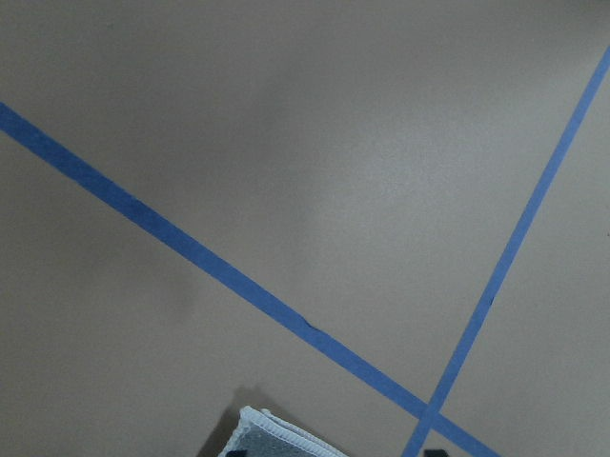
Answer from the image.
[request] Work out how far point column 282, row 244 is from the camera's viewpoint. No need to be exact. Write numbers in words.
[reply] Twenty-four centimetres.
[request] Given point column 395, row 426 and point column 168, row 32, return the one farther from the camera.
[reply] Point column 395, row 426.
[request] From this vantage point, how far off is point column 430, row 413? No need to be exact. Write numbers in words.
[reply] Twenty-seven centimetres.
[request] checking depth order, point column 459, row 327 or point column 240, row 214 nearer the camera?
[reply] Point column 240, row 214.
